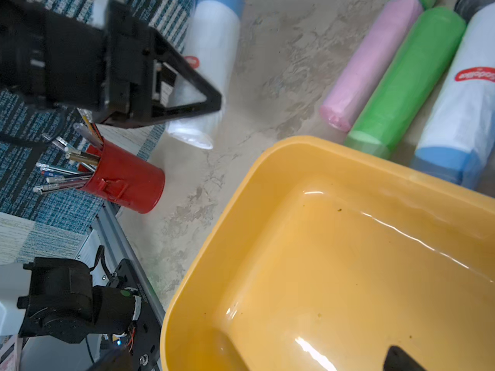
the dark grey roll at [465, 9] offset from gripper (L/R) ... Right 18.5 centimetres.
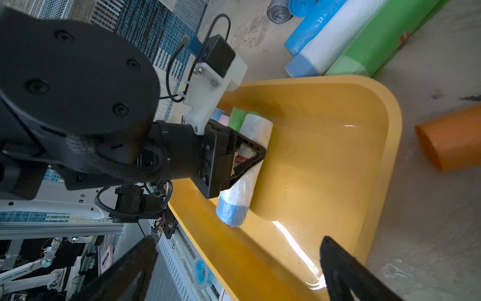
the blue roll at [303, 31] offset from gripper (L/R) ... Right 9.8 centimetres.
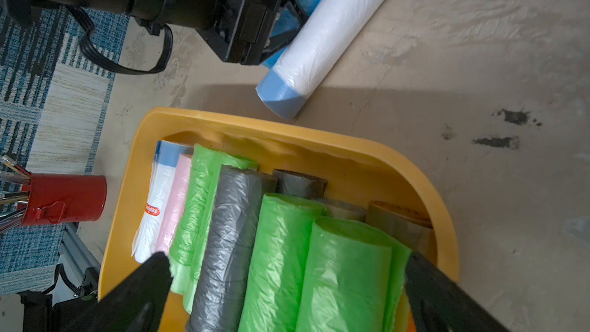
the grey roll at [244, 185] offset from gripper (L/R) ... Left 3.2 centimetres.
